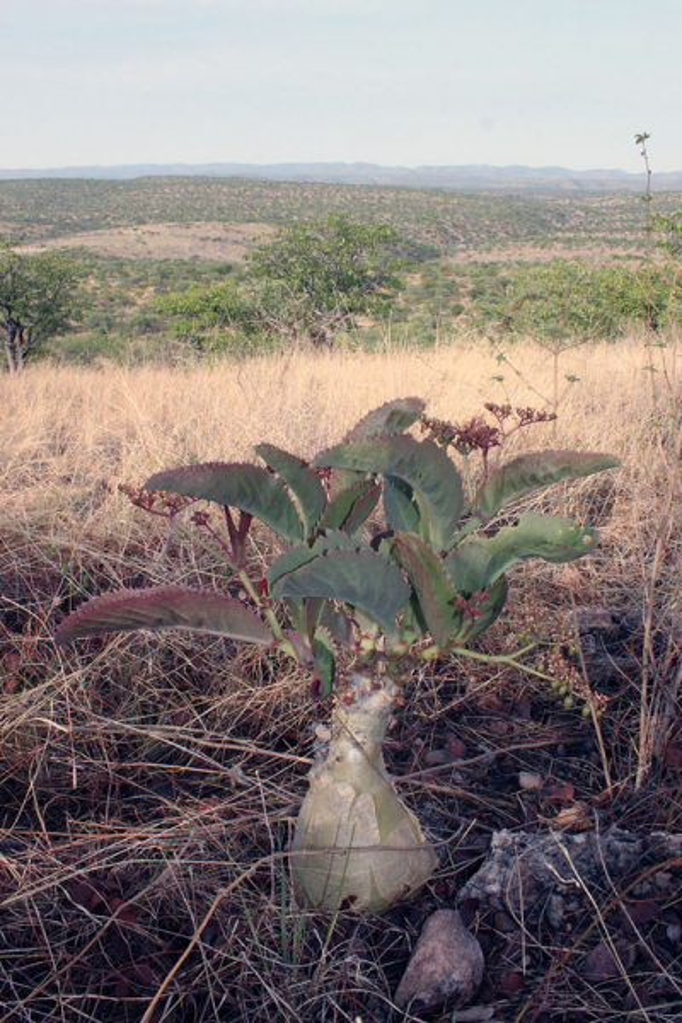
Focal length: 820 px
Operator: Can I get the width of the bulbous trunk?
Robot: approx. 11.7cm
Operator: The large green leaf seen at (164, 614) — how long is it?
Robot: approx. 17.8cm
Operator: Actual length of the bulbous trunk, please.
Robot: approx. 24.0cm
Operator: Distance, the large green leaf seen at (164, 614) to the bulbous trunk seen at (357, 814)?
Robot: approx. 29.2cm
